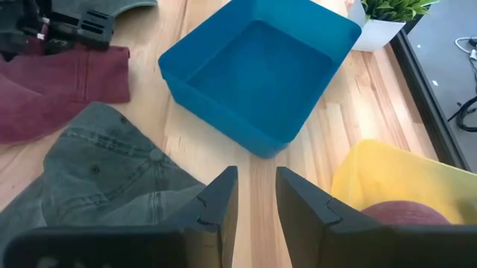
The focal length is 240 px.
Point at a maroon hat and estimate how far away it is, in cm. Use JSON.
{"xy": [52, 84], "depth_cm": 28.1}
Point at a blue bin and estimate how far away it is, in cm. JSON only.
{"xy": [249, 69], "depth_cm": 38.4}
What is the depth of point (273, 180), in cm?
30.3
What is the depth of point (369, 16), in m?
0.368
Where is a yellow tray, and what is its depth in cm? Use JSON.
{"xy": [383, 174], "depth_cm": 29.4}
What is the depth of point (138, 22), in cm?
40.8
